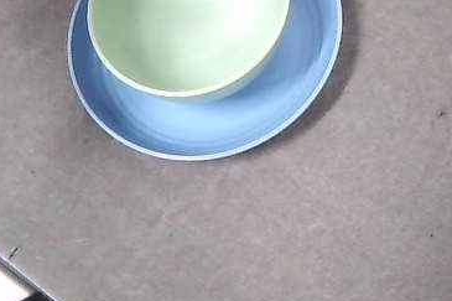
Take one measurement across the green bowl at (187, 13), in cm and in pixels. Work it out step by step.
Actual size ≈ 13.8 cm
Edges: (89, 5), (287, 5)
Size in pixels = 287 − 89 = 198 px
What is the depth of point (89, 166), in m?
0.429
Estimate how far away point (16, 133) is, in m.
0.447
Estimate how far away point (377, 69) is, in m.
0.415
